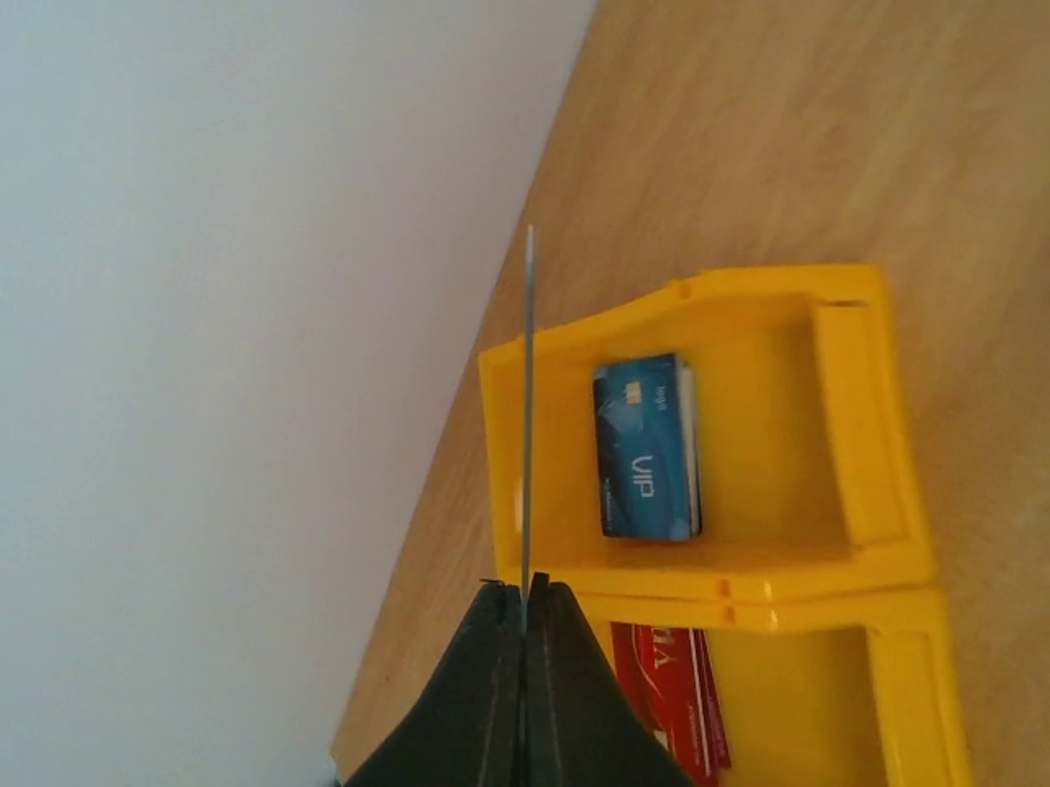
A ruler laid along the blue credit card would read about 9.1 centimetres.
